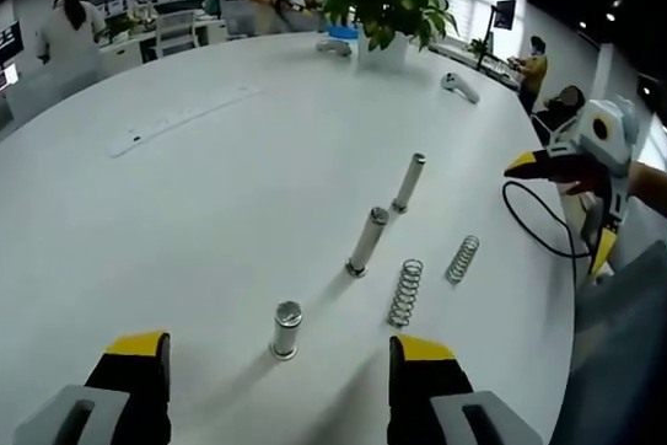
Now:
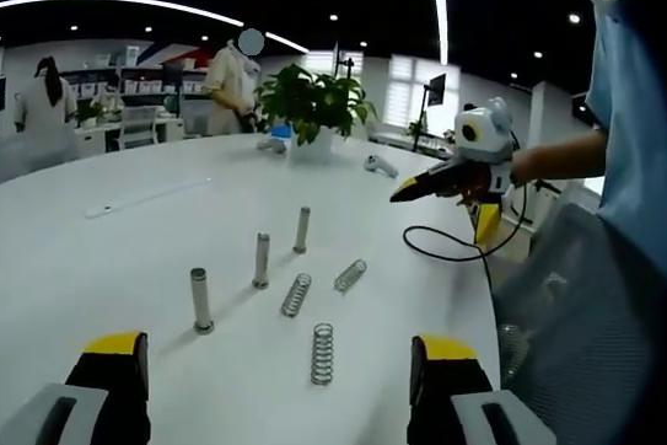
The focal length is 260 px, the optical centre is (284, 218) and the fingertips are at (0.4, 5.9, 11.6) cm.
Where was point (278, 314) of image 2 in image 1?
[381, 321]
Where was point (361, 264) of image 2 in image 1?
[473, 242]
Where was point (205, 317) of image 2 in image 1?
[289, 347]
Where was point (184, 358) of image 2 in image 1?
[262, 396]
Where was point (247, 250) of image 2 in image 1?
[325, 199]
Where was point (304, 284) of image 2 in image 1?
[415, 276]
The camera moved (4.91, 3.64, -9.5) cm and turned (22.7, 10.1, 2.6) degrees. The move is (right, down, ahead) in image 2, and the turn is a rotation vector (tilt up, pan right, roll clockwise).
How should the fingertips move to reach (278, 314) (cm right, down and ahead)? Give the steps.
In image 1: (381, 321)
Lens distortion: large, but it has little effect on this depth
Corrected for the turn = (381, 321) rotated by (-22.7, -10.1, -2.6) degrees = (359, 454)
Disparity in y = 454 - 314 = 140 px
Pixels from centre = 454 - 218 = 236 px
Depth = (focal length * move down - pixels from centre * move ahead) / disparity = (260 * 3.64 - 236 * (-9.5)) / 140 = (946.4 - (-2242)) / 140 = 3188.4 / 140 = 22.8 cm
Right of the camera ~ -0.6 cm
Down from the camera ~ 8.8 cm
Offset = (right, down, depth) - fingertips = (-0.6, 8.8, 22.8) - (0.4, 5.9, 11.6) = (-1.0, 2.9, 11.2) cm
Between the fingers? no
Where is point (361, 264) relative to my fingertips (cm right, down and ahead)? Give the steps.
In image 1: (473, 242)
Lens distortion: large, but it has little effect on this depth
Corrected for the turn = (473, 242) rotated by (-22.7, -10.1, -2.6) degrees = (429, 339)
Disparity in y = 339 - 264 = 75 px
Pixels from centre = 339 - 218 = 121 px
Depth = (focal length * move down - pixels from centre * move ahead) / disparity = (260 * 3.64 - 121 * (-9.5)) / 75 = (946.4 - (-1149.5)) / 75 = 2095.9 / 75 = 27.9 cm
Right of the camera ~ 8.7 cm
Down from the camera ~ 5.2 cm
Offset = (right, down, depth) - fingertips = (8.7, 5.2, 27.9) - (0.4, 5.9, 11.6) = (8.3, -0.7, 16.3) cm
Between the fingers? no
